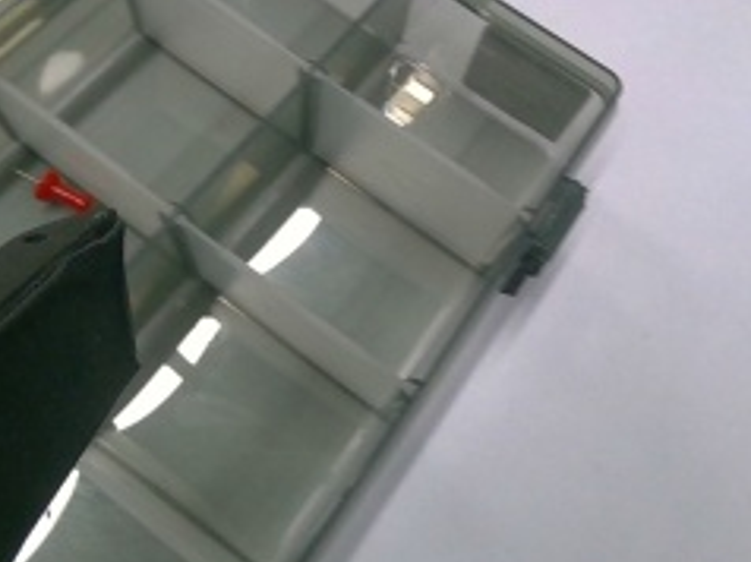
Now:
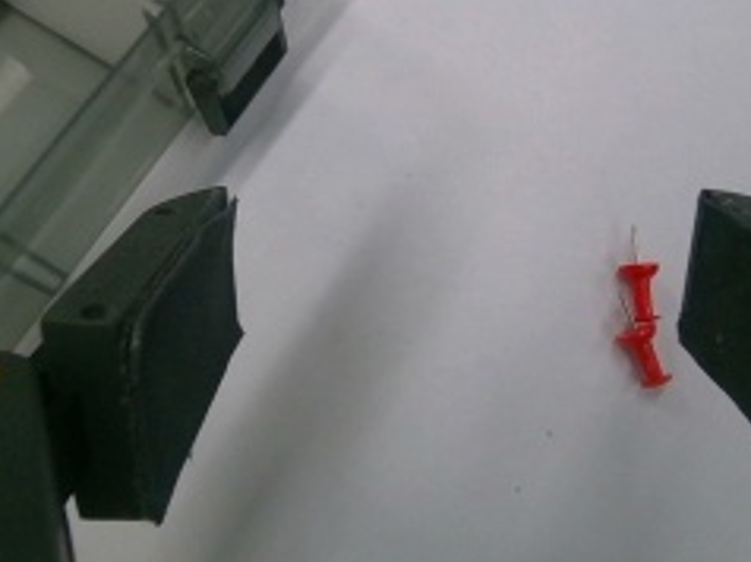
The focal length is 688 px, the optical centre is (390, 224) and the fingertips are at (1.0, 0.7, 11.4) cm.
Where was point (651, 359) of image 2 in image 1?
out of view
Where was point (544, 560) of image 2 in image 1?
out of view
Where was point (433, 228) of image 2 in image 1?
[665, 382]
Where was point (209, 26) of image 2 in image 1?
[545, 223]
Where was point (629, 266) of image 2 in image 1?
out of view
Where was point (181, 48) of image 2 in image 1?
[528, 241]
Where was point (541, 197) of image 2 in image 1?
[749, 361]
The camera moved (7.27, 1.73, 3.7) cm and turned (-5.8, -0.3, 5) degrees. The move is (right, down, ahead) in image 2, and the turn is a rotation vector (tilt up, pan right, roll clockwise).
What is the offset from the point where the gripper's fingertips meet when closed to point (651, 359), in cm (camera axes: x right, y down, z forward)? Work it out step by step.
In image 1: out of view, so can't triangulate
Depth ≈ 15.4 cm
Right of the camera = (x − centre x) × depth ÷ focal length = (651 − 390) × 15.4 ÷ 688 = 5.8 cm
Down from the camera = (y − centre y) × depth ÷ focal length = (359 − 224) × 15.4 ÷ 688 = 3.0 cm
Offset = (right, down, depth) − fingertips = (5.8, 3.0, 15.4) − (1.0, 0.7, 11.4) = (4.8, 2.3, 4.0) cm
Between the fingers? no
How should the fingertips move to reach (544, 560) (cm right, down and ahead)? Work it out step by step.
In image 1: out of view, so can't triangulate
Depth ≈ 14.4 cm
Right of the camera = (x − centre x) × depth ÷ focal length = (544 − 390) × 14.4 ÷ 688 = 3.2 cm
Down from the camera = (y − centre y) × depth ÷ focal length = (560 − 224) × 14.4 ÷ 688 = 7.0 cm
Offset = (right, down, depth) − fingertips = (3.2, 7.0, 14.4) − (1.0, 0.7, 11.4) = (2.2, 6.3, 3.0) cm
Between the fingers? no
